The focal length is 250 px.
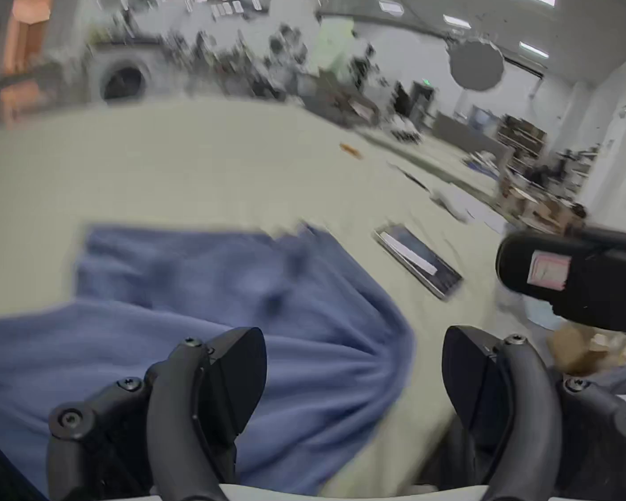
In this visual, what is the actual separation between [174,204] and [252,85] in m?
5.01

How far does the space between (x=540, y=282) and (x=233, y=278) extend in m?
0.28

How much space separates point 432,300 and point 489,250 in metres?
0.28

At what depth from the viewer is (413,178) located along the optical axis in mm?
710

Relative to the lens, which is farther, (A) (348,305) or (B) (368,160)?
(B) (368,160)

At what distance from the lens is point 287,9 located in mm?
4671

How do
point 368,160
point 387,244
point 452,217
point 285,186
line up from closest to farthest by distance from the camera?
point 387,244 → point 285,186 → point 452,217 → point 368,160

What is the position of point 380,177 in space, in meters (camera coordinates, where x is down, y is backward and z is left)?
(-0.198, -0.640, -0.181)

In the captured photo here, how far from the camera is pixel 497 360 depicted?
0.07 meters

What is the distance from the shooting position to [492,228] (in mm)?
564

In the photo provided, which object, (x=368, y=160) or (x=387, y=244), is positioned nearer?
(x=387, y=244)

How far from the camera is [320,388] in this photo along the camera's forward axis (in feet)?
0.67

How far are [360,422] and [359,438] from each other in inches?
0.57

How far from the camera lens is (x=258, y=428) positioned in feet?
0.56

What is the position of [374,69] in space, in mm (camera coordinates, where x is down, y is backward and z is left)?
(-3213, -3574, -1002)

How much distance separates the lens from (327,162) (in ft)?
2.06

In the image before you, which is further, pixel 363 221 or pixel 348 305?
pixel 363 221

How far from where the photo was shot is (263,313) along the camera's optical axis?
0.818ft

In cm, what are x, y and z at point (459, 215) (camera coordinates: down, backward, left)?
(-8.1, -55.0, -36.3)

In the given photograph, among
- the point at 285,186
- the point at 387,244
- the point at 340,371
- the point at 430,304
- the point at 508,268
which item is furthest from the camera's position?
the point at 285,186

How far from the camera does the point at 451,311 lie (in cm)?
30.7

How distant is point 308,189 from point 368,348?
33.1cm

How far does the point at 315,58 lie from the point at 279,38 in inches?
48.27
